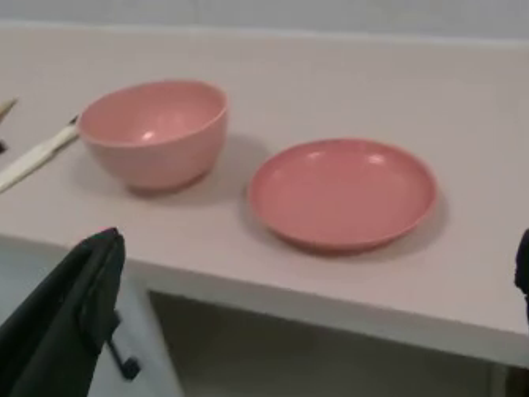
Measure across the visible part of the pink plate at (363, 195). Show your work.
Real span ≈ 16.8 cm
Opposite edges: (248, 195), (435, 195)
Span in the image = 435 - 248 = 187 px
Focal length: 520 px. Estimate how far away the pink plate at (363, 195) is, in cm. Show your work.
Depth = focal length * real span / span in the image = 520 * 16.8 / 187 = 46.7 cm
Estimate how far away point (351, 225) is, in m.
0.46
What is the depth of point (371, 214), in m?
0.47
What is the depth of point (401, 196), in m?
0.48
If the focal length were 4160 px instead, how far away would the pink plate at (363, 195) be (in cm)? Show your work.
Depth = focal length * real span / span in the image = 4160 * 16.8 / 187 = 373.7 cm
